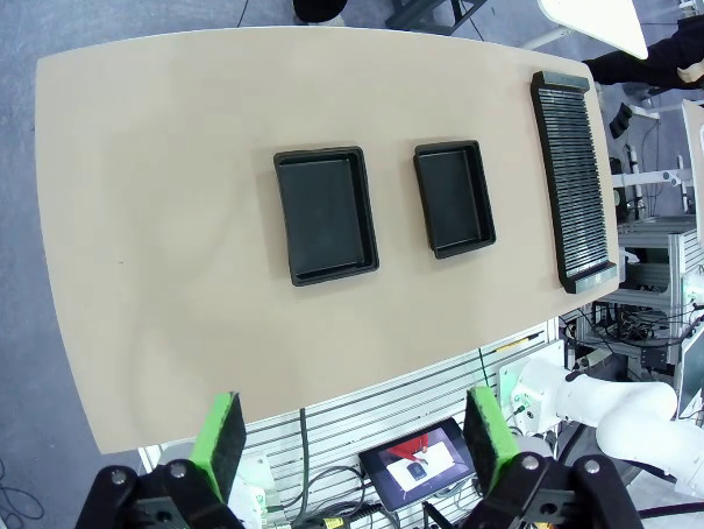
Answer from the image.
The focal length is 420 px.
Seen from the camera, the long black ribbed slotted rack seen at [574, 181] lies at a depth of 0.83 meters.
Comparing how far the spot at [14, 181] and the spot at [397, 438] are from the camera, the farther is the spot at [14, 181].
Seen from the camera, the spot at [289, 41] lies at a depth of 0.59 meters.
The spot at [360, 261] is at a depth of 0.65 meters.
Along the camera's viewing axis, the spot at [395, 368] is 0.69 meters out.
